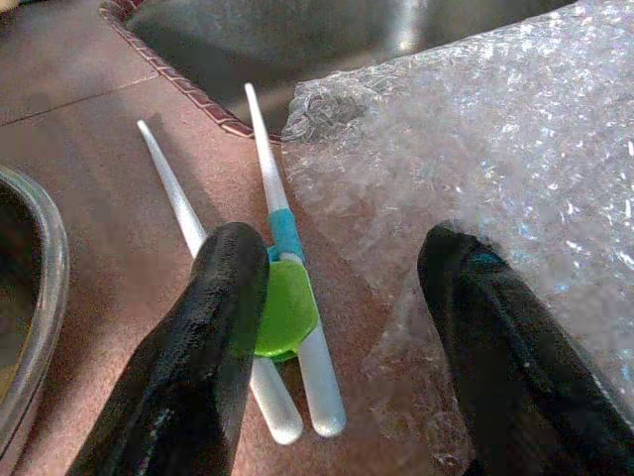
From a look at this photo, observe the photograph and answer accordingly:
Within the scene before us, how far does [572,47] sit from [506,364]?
123 mm

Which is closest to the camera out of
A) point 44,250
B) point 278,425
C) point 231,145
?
point 278,425

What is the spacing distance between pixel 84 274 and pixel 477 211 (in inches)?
4.85

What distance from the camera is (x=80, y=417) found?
100 mm

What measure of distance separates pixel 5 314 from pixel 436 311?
0.381ft

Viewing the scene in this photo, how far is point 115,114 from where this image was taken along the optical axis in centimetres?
19.9

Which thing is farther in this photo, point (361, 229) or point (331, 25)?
point (331, 25)

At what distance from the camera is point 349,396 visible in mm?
98

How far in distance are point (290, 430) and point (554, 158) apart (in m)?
0.101

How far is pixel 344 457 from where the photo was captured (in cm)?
9.0

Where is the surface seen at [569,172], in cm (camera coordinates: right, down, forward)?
(6.8, -1.9, 10.9)

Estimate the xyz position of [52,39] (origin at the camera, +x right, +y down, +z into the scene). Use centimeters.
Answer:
(-18.1, -13.6, 26.7)

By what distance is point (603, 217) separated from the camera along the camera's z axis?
98 mm

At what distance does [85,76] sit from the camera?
0.229m

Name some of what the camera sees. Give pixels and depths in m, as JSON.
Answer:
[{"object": "green clip", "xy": [282, 315], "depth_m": 0.103}]

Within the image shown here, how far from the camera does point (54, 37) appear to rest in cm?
27.0

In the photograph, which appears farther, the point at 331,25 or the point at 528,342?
the point at 331,25

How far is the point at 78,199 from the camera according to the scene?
156 mm
